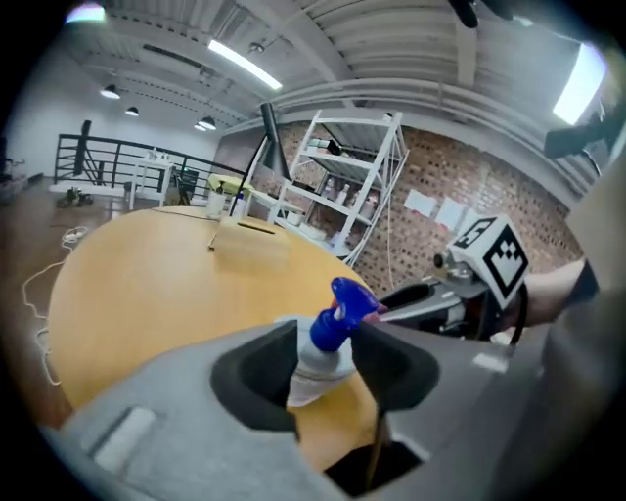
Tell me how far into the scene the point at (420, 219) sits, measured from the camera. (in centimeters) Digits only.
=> 128.6
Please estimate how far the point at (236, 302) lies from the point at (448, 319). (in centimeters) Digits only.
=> 33.7
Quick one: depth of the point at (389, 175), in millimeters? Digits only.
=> 1401
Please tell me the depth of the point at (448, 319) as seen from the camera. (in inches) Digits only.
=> 4.1
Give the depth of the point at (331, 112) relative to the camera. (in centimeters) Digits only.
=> 187.9
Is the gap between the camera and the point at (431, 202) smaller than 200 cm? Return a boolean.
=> true
